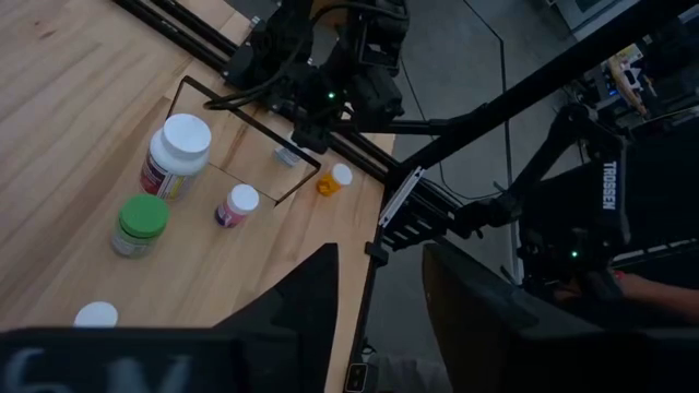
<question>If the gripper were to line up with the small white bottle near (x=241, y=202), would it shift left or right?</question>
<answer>Left.</answer>
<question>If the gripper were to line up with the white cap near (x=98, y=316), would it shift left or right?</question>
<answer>Left.</answer>
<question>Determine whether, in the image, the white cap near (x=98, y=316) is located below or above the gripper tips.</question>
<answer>Below.</answer>
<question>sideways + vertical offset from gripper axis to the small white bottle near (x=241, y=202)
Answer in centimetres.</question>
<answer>Left by 15.7 cm / down by 10.7 cm.</answer>
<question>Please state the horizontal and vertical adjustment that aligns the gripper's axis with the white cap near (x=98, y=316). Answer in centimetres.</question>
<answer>Left by 25.6 cm / down by 16.6 cm.</answer>
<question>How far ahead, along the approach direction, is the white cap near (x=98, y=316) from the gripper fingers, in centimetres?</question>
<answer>18.3 cm.</answer>
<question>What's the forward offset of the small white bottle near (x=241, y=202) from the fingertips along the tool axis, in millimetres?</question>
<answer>342 mm.</answer>
